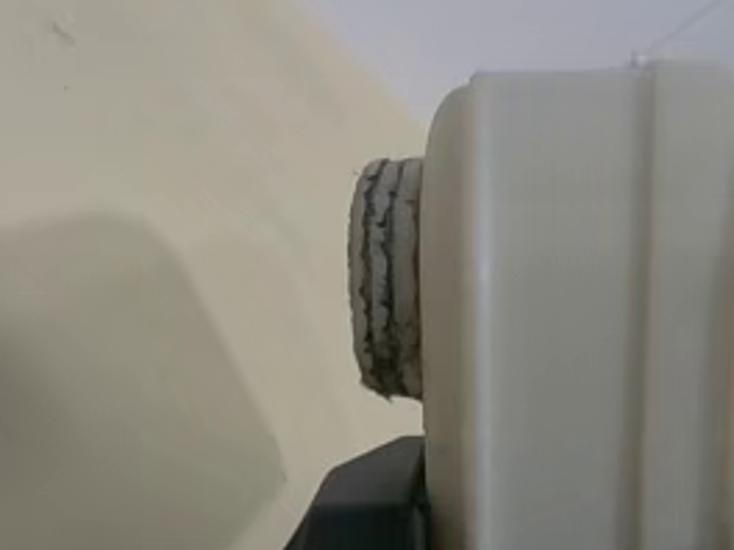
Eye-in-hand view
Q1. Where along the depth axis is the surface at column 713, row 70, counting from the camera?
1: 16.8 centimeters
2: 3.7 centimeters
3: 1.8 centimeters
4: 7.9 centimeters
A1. 4

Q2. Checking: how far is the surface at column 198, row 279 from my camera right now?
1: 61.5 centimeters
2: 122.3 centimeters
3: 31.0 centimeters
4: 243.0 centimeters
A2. 3

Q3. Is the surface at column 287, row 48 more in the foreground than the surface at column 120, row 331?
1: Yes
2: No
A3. 2

